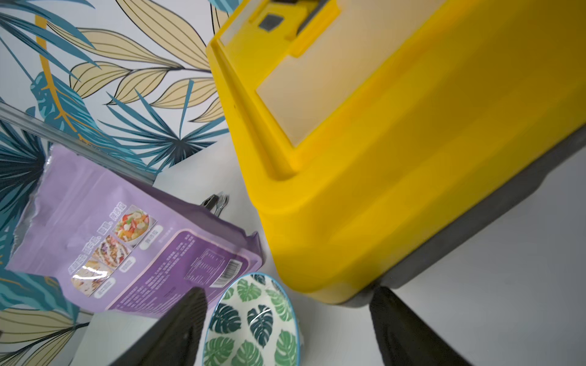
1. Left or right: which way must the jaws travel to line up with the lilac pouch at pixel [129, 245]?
left
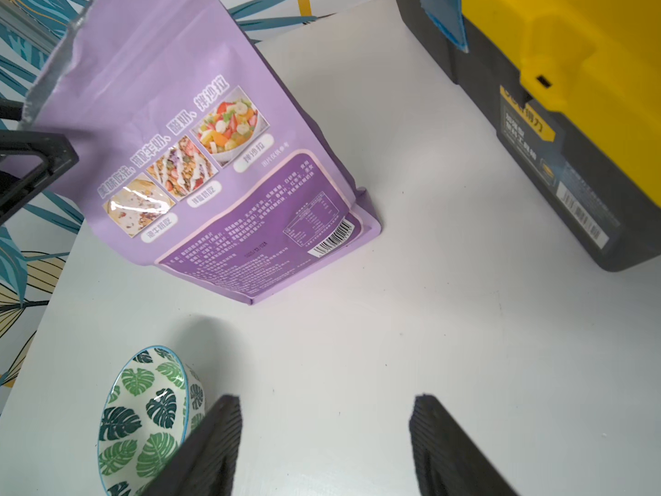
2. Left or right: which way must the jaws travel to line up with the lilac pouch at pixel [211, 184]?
left
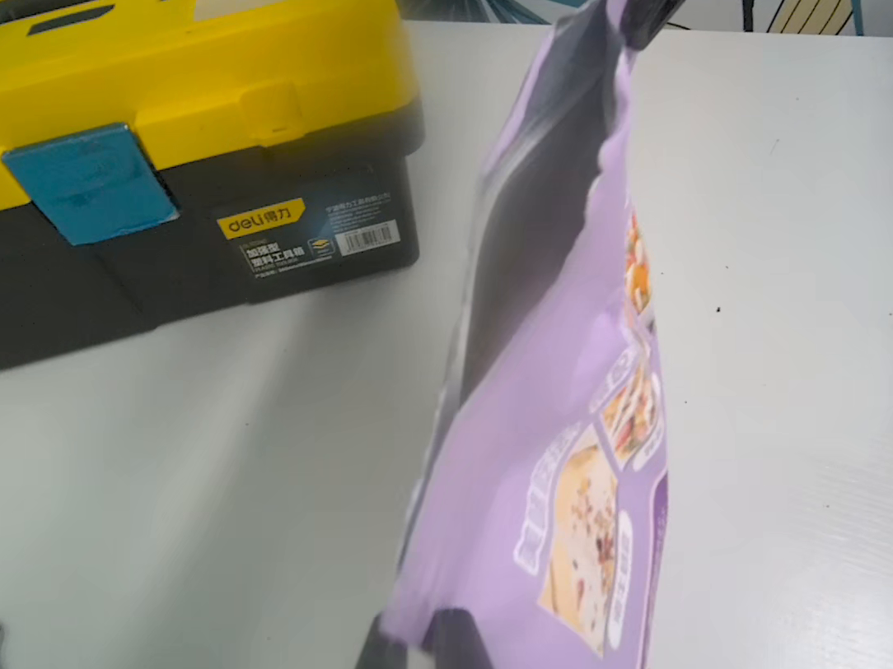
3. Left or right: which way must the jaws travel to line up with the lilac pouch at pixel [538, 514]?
right
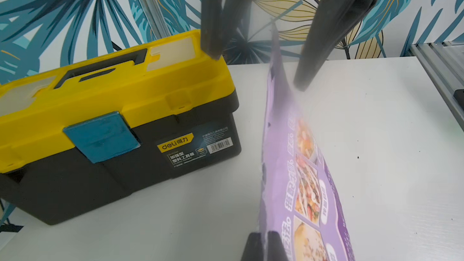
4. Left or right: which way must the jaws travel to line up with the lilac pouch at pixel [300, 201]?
right
